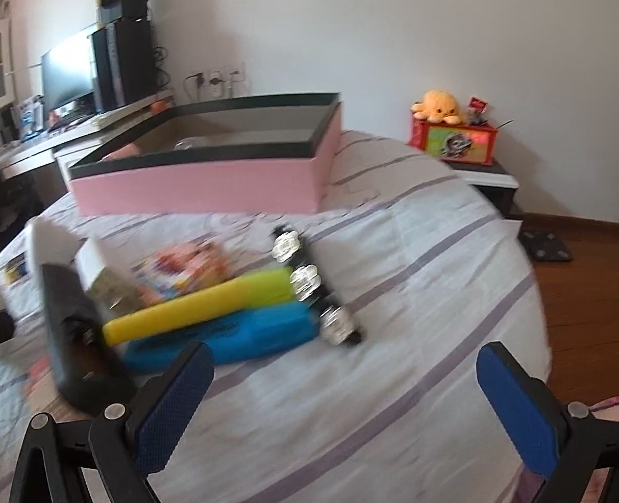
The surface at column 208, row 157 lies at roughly 23.7 centimetres from the camera.
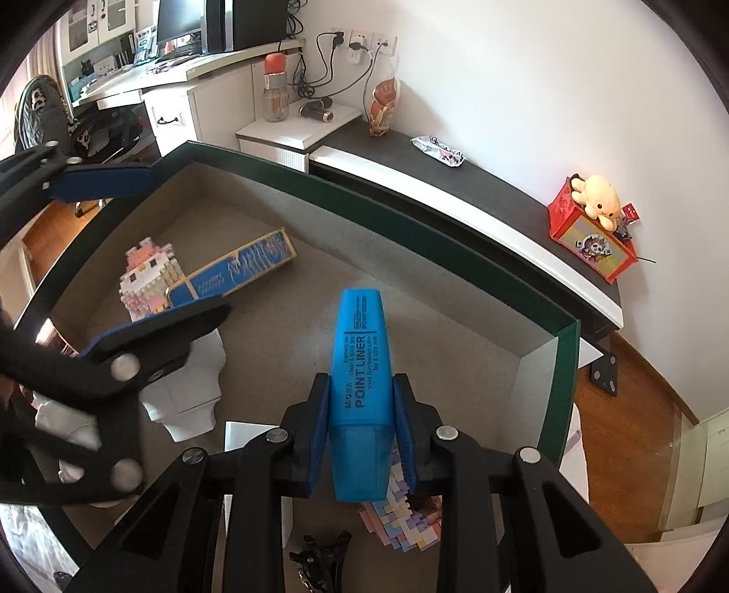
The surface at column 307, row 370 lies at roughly 14.5 centimetres from the camera.
